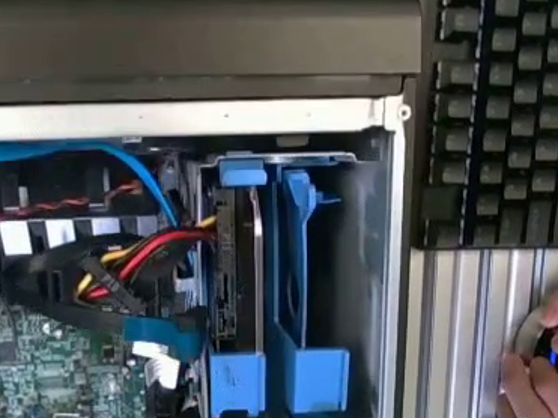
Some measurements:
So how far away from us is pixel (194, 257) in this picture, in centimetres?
Approx. 26 centimetres
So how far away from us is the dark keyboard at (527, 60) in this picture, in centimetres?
Approx. 37 centimetres
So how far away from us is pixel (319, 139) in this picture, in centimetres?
Approx. 23 centimetres
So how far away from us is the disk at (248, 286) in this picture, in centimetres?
Approx. 23 centimetres
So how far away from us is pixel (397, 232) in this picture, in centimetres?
Approx. 22 centimetres
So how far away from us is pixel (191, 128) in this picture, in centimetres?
Approx. 20 centimetres
